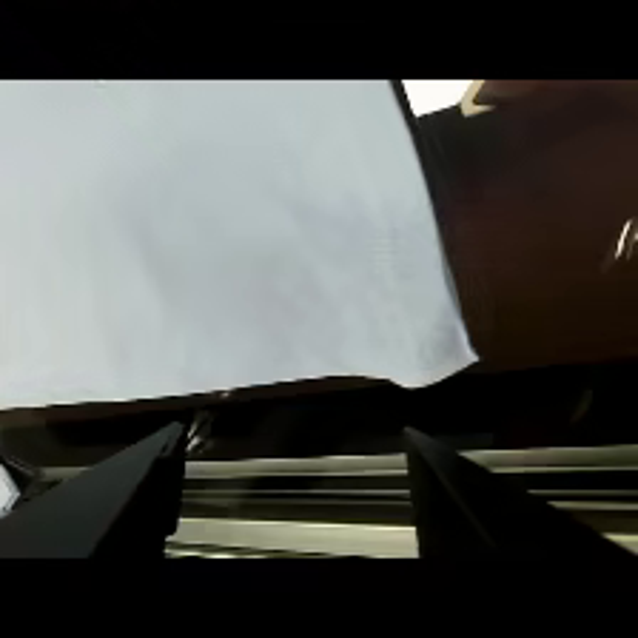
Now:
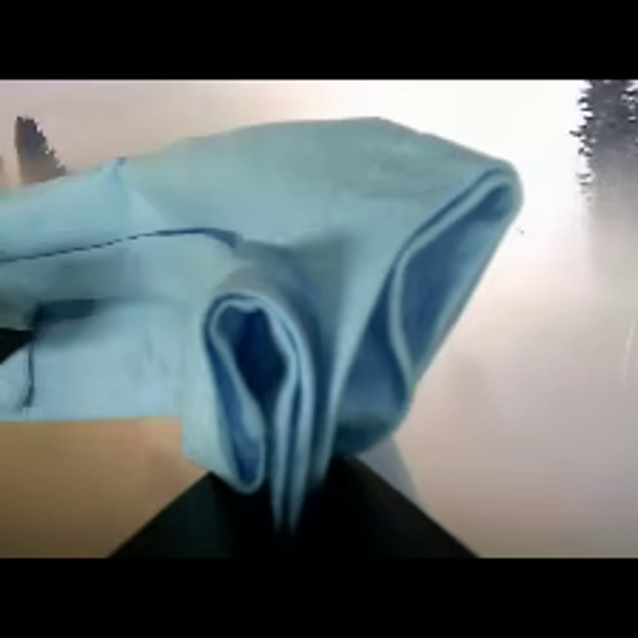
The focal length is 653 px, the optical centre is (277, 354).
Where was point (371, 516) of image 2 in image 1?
on the gripper
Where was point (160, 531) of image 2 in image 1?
on the gripper
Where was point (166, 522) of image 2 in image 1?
on the gripper
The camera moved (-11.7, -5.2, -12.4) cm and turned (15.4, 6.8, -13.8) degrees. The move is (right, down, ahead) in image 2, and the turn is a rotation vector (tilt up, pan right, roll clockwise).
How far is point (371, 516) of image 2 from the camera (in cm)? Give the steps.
In image 1: it moves with the camera, so can't triangulate
Estimated depth ≈ 11.3 cm
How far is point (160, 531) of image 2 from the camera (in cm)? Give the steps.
In image 1: it moves with the camera, so can't triangulate
Estimated depth ≈ 10.6 cm
